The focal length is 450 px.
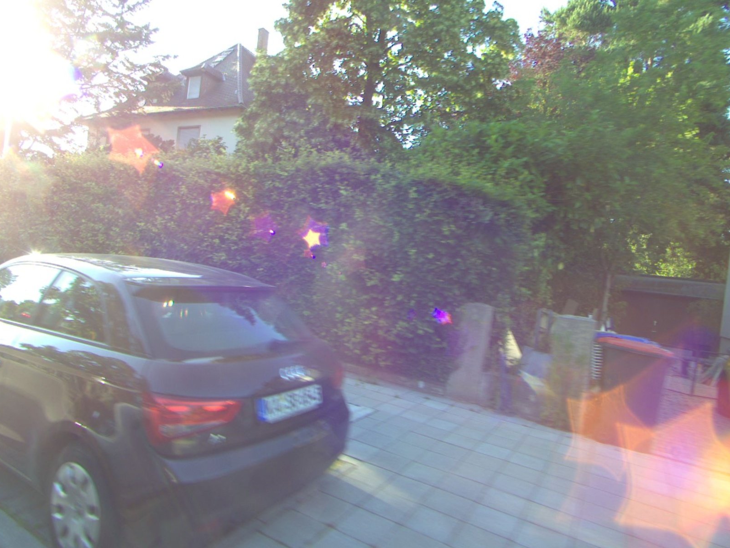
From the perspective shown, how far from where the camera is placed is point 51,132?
660 inches

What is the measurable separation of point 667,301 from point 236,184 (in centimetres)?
2012

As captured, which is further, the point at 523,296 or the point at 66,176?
the point at 66,176

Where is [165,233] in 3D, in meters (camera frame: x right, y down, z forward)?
(-3.64, -0.71, 8.16)

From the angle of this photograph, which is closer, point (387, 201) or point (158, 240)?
point (387, 201)

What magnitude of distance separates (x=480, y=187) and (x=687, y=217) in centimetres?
427

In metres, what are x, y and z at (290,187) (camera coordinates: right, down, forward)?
(-1.12, -1.25, 6.80)

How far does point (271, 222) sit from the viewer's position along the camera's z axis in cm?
703

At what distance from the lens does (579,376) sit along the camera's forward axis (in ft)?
16.3

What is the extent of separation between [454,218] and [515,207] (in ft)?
2.52

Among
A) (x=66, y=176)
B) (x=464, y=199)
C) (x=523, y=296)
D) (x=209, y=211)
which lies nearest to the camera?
(x=464, y=199)

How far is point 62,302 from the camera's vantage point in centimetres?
246

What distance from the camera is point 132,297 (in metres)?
2.22

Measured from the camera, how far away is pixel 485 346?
557 cm

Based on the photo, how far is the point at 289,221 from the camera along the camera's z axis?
6777 mm

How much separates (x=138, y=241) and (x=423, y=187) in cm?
580

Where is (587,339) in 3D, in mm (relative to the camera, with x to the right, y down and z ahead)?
(2440, 687, 4966)

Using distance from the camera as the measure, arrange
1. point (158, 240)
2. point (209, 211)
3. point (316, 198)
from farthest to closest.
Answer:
1. point (158, 240)
2. point (209, 211)
3. point (316, 198)

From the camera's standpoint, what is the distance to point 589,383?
16.3 feet

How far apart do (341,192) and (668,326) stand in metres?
19.6

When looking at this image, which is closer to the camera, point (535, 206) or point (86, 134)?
point (535, 206)

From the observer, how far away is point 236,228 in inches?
285

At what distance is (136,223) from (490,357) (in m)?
6.87
